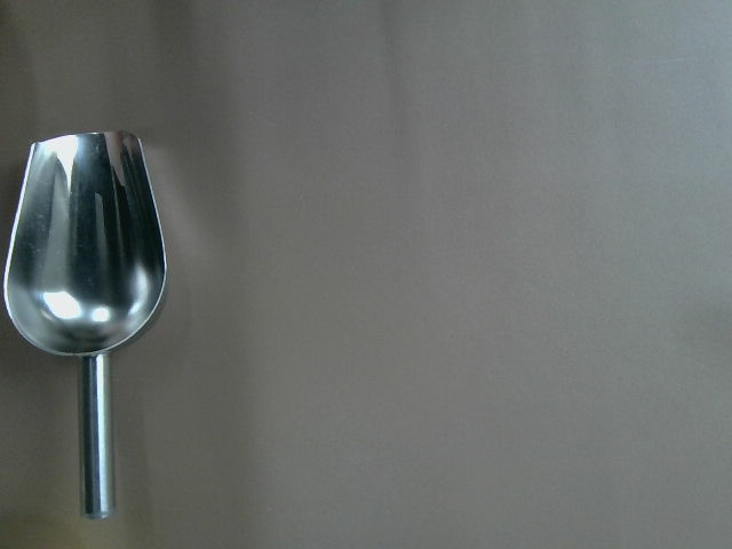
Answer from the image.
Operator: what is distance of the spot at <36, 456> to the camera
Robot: Around 35.8 cm.
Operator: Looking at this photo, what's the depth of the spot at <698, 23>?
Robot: About 36.9 cm.
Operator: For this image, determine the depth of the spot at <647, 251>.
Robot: I'd say 37.1 cm.
